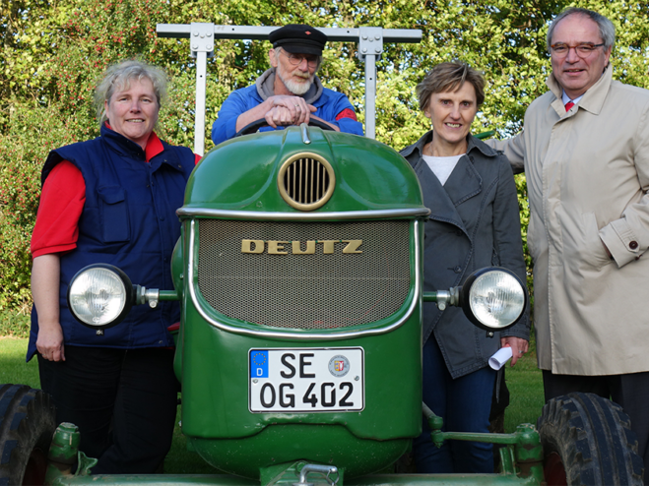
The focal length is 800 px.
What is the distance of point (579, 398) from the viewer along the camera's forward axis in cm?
230

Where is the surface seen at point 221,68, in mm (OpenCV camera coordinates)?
(-1621, -2738, 12424)

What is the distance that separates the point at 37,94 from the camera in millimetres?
13160

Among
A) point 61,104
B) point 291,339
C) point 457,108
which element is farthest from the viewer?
point 61,104

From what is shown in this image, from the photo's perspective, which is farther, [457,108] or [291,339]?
[457,108]

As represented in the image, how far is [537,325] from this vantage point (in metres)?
3.25

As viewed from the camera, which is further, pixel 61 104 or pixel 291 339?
pixel 61 104

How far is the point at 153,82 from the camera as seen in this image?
3.33 metres

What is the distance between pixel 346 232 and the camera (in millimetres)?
2166

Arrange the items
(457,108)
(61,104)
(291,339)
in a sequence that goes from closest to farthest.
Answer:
1. (291,339)
2. (457,108)
3. (61,104)

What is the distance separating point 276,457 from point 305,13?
10862 millimetres

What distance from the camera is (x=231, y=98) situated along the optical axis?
3.34 m

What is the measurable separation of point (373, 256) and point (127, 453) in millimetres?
1531

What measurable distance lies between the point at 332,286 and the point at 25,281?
36.9 ft

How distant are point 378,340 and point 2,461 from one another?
102cm

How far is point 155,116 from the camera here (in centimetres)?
331

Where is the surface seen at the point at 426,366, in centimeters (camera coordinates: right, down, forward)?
(38, 46, 298)

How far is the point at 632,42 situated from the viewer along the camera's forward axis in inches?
484

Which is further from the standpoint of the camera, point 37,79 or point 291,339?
point 37,79

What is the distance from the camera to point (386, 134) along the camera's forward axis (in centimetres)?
1151

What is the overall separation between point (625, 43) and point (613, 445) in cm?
1107

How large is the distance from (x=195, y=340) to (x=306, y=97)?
1.51m

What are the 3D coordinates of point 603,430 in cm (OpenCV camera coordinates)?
(75, 50, 215)
